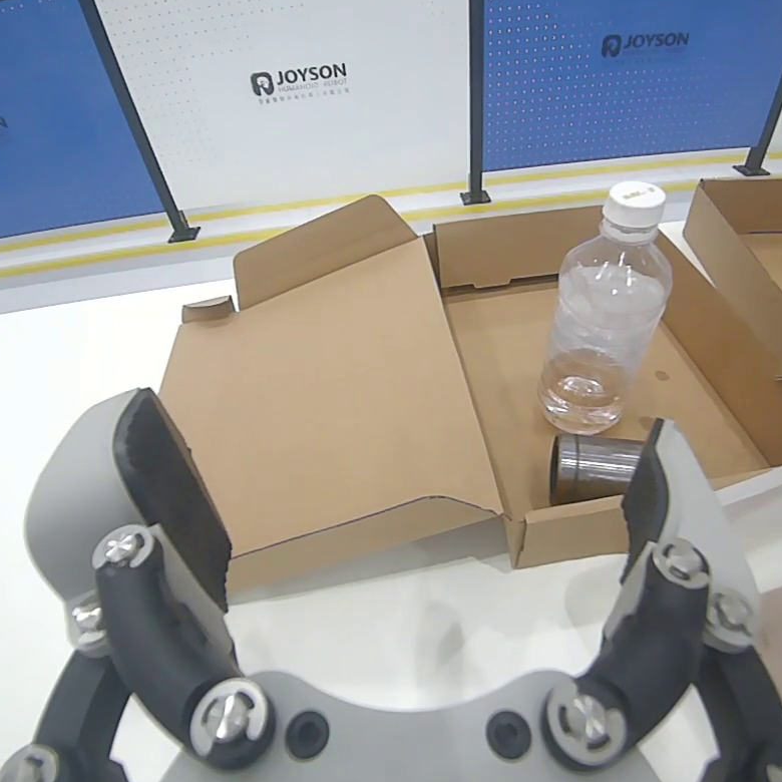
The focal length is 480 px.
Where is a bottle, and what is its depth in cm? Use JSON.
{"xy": [615, 281], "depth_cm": 27.8}
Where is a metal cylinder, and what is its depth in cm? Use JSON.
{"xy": [589, 468], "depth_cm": 29.6}
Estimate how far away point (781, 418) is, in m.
0.331
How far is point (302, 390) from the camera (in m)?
0.383
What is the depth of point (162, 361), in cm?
47.0
